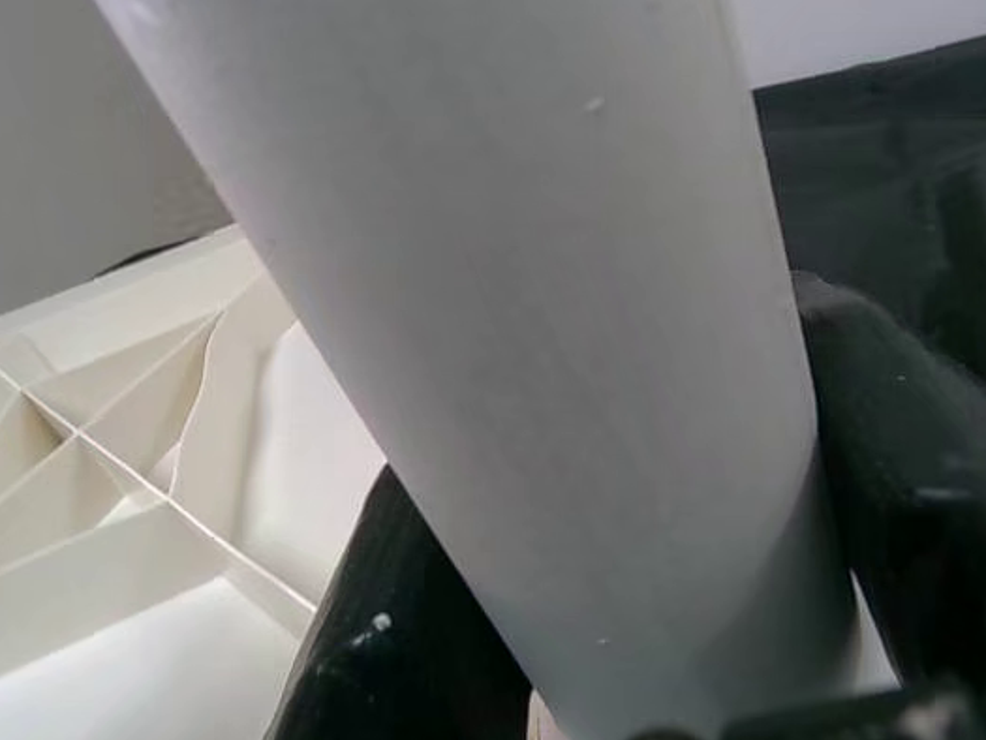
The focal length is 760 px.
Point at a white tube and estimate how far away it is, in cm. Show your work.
Position in the image: (459, 96)
Endpoints: (321, 349), (741, 81)
Span in the image = √((741 - 321)² + (349 - 81)²) = 498 px
Physical span ≈ 3.8 cm
Distance = focal length × physical span / span in the image = 760 × 3.8 / 498 = 5.8 cm
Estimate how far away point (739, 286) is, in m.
0.06
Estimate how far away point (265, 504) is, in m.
0.29
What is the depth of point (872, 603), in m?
0.06
